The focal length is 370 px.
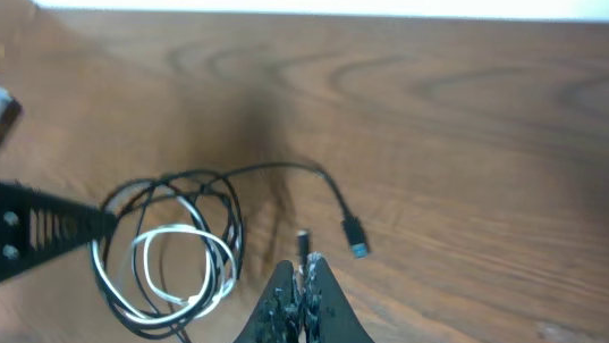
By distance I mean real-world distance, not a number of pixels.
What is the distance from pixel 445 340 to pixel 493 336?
0.04 metres

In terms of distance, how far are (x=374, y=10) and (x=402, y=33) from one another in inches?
2.09

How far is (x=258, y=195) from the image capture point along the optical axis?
0.43 meters

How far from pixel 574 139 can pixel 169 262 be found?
43.9cm

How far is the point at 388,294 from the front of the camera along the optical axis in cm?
34.3

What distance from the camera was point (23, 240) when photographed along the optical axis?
0.23 m

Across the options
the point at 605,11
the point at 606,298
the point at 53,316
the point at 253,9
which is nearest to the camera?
the point at 606,298

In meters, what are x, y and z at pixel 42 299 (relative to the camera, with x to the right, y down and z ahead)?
(-0.349, 0.170, 0.477)

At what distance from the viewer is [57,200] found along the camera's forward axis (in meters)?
0.25

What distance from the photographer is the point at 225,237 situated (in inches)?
16.40

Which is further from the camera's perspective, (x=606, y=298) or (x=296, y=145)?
(x=296, y=145)

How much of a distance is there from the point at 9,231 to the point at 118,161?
32.0 centimetres

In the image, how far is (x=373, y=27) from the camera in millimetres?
470

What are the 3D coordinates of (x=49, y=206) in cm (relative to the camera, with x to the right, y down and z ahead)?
(-17.3, 2.3, 24.2)

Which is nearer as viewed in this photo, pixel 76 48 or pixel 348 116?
pixel 348 116

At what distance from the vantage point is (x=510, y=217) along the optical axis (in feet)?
1.10

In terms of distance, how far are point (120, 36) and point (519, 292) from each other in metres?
0.72

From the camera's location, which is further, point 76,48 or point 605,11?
point 76,48

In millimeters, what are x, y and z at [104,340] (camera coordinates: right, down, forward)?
(-233, 196, 422)

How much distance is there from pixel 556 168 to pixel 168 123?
47.1cm

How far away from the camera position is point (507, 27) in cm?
40.8

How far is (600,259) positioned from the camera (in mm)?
301

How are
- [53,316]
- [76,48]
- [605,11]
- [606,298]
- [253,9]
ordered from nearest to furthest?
1. [606,298]
2. [605,11]
3. [53,316]
4. [253,9]
5. [76,48]
